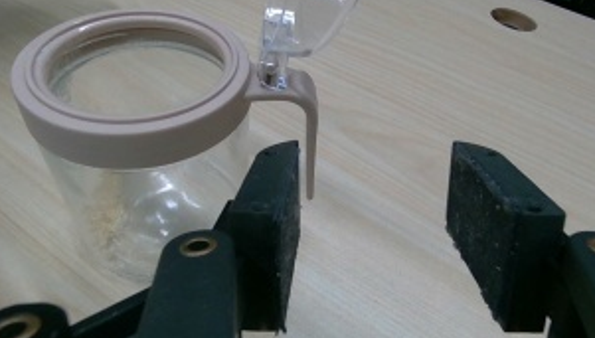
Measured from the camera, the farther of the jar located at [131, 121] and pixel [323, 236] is pixel [323, 236].
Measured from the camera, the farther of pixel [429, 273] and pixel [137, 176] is pixel [429, 273].
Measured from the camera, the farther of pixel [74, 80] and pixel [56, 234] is pixel [56, 234].
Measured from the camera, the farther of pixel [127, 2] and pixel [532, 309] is pixel [127, 2].
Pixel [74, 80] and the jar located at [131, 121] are 5.4 centimetres apart.
